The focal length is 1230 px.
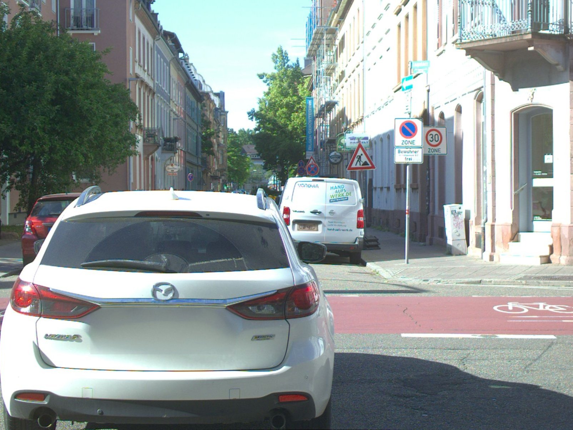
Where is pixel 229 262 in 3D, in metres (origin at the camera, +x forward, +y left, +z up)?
(6.08, 0.28, -0.23)

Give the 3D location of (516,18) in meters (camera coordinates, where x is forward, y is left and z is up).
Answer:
(23.94, -4.50, 3.82)

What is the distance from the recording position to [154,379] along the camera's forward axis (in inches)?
234

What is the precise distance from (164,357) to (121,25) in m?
57.6

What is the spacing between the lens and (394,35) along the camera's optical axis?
1828 inches

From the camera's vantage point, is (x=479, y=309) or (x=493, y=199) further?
(x=493, y=199)

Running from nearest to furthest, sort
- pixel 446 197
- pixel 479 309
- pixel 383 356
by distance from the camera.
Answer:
pixel 383 356 → pixel 479 309 → pixel 446 197

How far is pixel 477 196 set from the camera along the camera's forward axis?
91.4 ft

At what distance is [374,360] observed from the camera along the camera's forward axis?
1064 cm

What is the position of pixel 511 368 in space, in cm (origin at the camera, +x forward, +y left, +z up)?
(1016, -187, -126)

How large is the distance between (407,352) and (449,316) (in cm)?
283

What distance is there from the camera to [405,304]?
15.1 m

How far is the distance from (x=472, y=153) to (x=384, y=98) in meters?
21.4

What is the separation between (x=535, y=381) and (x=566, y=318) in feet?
14.1

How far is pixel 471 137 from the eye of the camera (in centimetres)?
2943

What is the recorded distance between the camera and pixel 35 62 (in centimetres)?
3600

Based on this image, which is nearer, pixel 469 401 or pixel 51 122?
pixel 469 401

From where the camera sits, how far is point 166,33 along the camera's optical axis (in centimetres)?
7884

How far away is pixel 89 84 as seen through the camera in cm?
3622

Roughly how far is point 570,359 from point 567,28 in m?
13.4

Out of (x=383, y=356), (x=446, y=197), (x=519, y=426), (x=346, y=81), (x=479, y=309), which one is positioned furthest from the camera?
(x=346, y=81)

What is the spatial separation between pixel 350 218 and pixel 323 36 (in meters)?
49.6

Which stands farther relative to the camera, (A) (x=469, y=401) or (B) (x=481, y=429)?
(A) (x=469, y=401)
